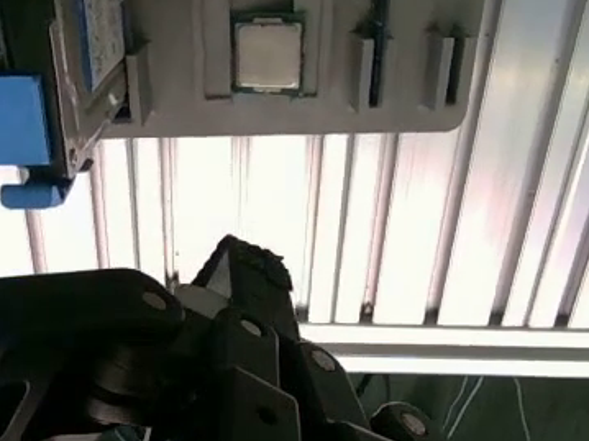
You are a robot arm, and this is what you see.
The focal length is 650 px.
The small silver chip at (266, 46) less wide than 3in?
Yes.
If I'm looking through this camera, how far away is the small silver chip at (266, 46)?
Roughly 30.9cm.
